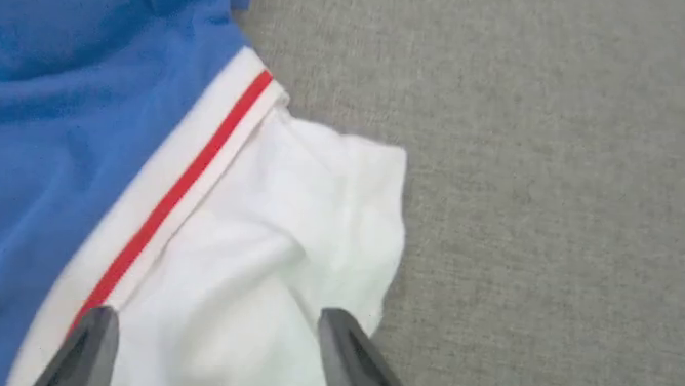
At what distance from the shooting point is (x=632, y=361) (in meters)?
0.180

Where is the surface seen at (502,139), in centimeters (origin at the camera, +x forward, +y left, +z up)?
(19.8, -5.4, 1.8)

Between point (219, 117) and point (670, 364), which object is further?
point (670, 364)

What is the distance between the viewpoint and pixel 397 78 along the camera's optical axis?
0.196 m

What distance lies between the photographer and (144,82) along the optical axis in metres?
0.156

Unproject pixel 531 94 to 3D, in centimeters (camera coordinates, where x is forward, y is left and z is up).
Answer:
(21.1, -6.7, 3.5)

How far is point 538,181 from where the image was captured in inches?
7.70

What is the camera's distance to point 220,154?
0.155 m

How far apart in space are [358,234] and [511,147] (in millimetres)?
71

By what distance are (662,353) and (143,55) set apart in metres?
0.193

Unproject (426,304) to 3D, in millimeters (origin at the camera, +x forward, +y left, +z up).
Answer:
(166, -25, -35)

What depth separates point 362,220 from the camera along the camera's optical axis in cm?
16.1

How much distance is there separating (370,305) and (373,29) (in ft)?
0.347

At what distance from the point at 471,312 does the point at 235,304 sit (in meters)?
0.076

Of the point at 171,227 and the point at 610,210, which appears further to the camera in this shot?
the point at 610,210

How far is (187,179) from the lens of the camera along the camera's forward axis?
149 mm

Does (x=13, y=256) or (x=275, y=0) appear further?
(x=275, y=0)

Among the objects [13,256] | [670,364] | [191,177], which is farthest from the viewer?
[670,364]

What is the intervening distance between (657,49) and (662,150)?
0.170 ft

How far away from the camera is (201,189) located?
0.149m

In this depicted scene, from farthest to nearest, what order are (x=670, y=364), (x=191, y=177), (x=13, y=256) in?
(x=670, y=364), (x=191, y=177), (x=13, y=256)

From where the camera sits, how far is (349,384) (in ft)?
0.282
